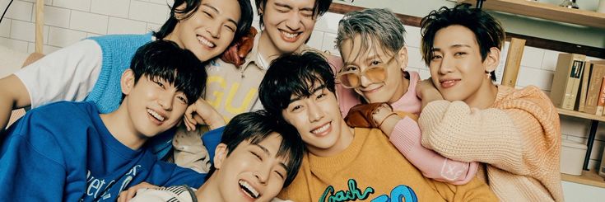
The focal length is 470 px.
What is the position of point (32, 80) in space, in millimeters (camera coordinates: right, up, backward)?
(-838, 64, -1455)

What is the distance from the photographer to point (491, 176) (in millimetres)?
1552

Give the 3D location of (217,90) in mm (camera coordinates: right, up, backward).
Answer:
(-329, 41, -1815)

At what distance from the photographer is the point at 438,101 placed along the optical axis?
4.96 feet

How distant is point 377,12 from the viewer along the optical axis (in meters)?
1.83

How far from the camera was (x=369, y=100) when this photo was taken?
178cm

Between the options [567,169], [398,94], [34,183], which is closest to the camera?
[34,183]

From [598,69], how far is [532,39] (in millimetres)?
482

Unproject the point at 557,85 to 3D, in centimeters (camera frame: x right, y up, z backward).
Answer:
(179, 11, -328)

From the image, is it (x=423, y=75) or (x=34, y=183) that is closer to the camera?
(x=34, y=183)

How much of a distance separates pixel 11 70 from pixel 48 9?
5.88 feet

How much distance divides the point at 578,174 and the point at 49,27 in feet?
12.8

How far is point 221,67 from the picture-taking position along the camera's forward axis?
1852 millimetres

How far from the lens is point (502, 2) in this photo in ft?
9.73

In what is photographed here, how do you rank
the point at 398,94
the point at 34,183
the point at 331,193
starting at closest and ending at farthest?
the point at 34,183 → the point at 331,193 → the point at 398,94

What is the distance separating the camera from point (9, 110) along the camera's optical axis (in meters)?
1.36

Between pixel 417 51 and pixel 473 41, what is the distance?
5.82 feet

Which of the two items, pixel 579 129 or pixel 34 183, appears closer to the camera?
pixel 34 183

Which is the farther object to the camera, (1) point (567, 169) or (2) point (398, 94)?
(1) point (567, 169)

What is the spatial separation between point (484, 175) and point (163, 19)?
260 centimetres

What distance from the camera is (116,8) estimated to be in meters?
3.45

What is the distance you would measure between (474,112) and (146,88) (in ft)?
3.44

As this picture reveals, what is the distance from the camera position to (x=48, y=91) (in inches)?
59.0
